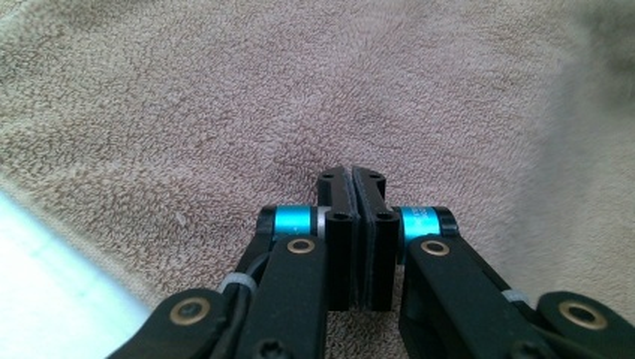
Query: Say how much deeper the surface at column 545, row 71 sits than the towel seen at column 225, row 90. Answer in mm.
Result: Around 34 mm
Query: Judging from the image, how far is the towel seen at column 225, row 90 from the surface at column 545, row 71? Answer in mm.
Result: Around 175 mm
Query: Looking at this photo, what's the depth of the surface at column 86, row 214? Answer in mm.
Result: Around 113 mm
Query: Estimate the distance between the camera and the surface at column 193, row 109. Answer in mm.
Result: Around 136 mm
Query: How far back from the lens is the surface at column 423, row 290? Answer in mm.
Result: Around 65 mm
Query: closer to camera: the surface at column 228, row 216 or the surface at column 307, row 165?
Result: The surface at column 228, row 216
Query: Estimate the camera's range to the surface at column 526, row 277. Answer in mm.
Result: Around 113 mm
